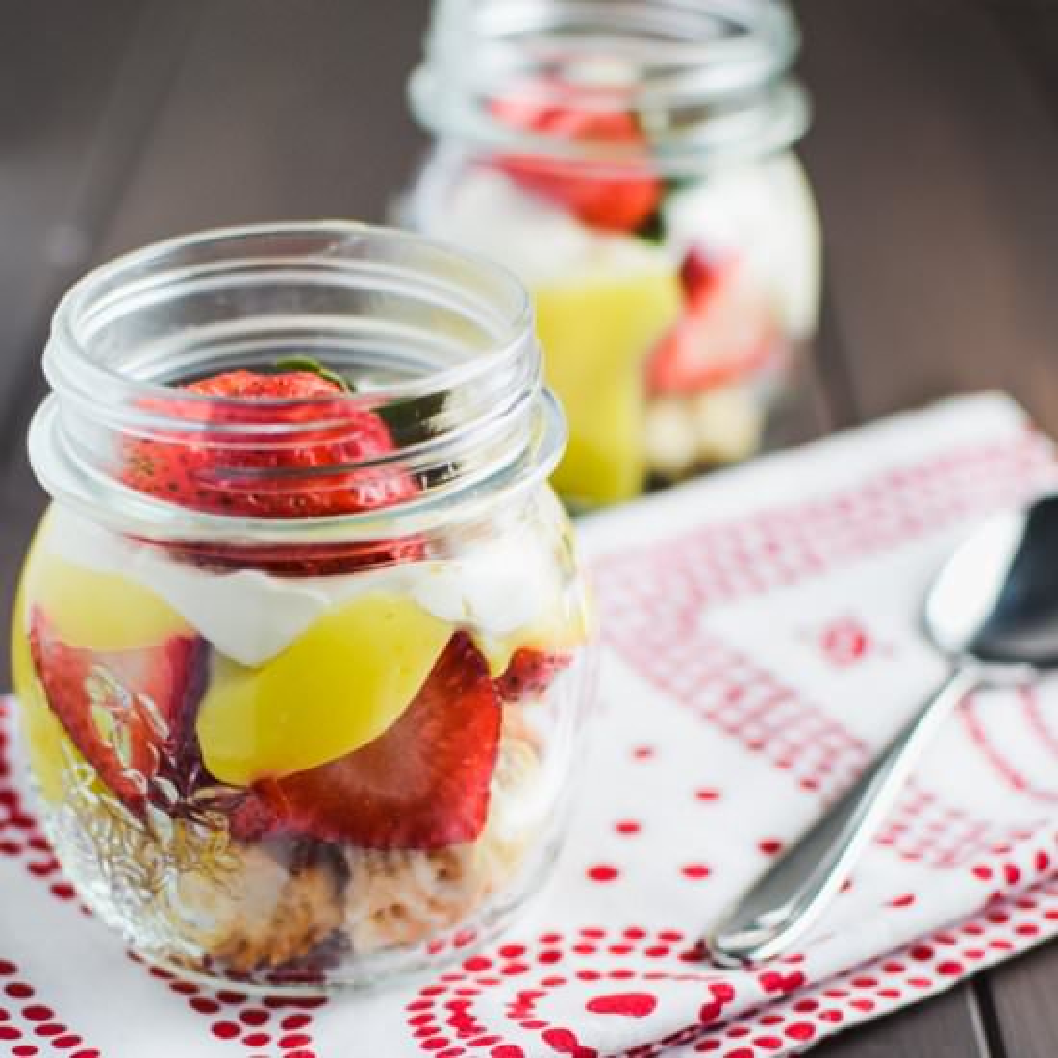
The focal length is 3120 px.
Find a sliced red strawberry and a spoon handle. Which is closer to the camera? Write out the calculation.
Sliced red strawberry: at (276, 464), depth: about 42.3 cm
Spoon handle: at (831, 843), depth: about 47.6 cm
Compare the depths: 42.3 < 47.6
Closer: sliced red strawberry
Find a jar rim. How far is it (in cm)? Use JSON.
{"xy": [260, 314], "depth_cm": 48.8}
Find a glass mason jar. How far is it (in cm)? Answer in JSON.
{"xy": [302, 604], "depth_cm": 42.1}
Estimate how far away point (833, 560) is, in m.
0.58
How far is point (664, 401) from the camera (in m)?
0.60
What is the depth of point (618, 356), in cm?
58.5
